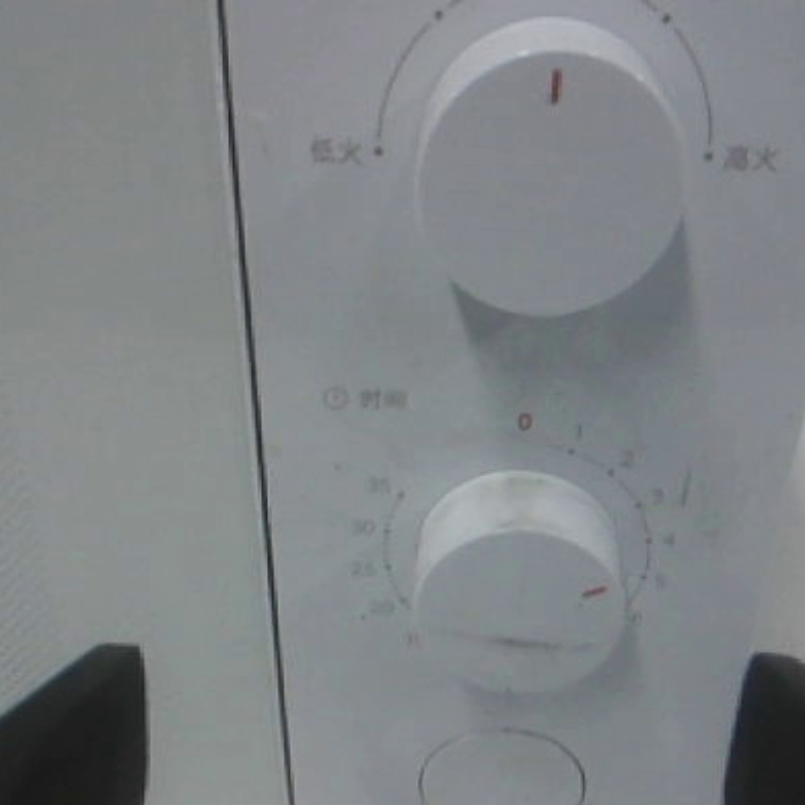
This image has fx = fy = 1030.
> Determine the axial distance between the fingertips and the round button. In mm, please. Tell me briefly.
About 79 millimetres, forward only.
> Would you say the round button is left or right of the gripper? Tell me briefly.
right
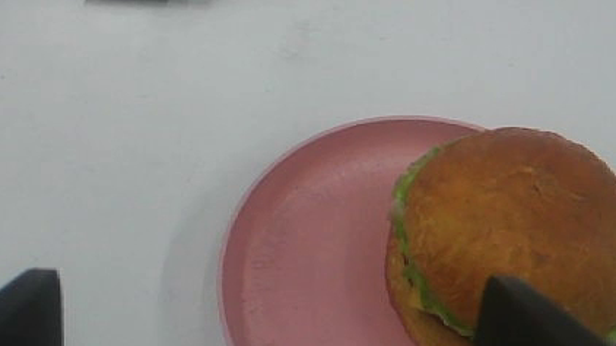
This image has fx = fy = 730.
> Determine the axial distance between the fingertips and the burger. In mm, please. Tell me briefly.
About 140 millimetres, forward only.
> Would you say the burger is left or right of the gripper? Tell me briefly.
right
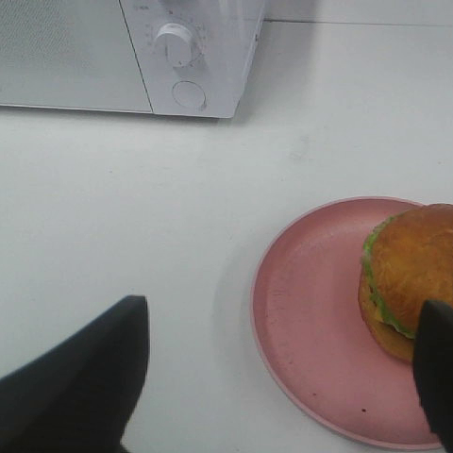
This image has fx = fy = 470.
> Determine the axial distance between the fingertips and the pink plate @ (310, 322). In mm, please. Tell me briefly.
About 210 millimetres, forward only.
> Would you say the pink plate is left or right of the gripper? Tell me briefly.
right
